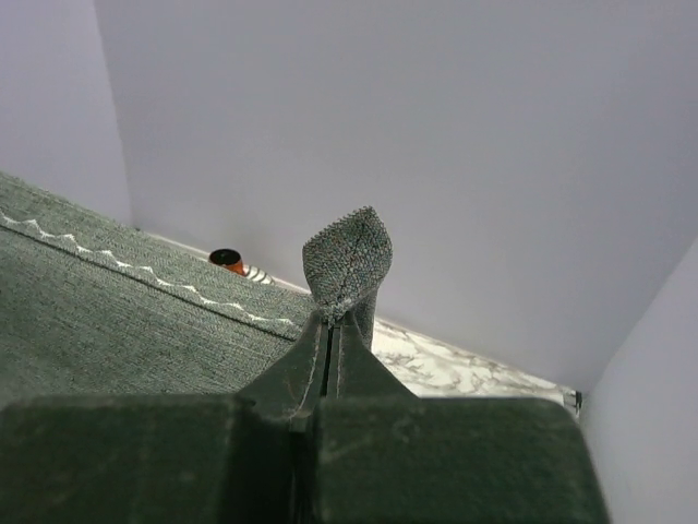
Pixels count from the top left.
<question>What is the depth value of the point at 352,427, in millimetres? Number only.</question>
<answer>32</answer>
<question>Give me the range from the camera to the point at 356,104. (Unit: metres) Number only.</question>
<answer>0.790</answer>
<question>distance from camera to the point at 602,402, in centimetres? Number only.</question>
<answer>81.1</answer>
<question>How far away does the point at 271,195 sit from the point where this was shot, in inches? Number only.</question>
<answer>37.8</answer>
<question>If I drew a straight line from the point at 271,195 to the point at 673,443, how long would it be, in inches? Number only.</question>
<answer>32.5</answer>
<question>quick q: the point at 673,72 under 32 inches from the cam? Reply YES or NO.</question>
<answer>YES</answer>
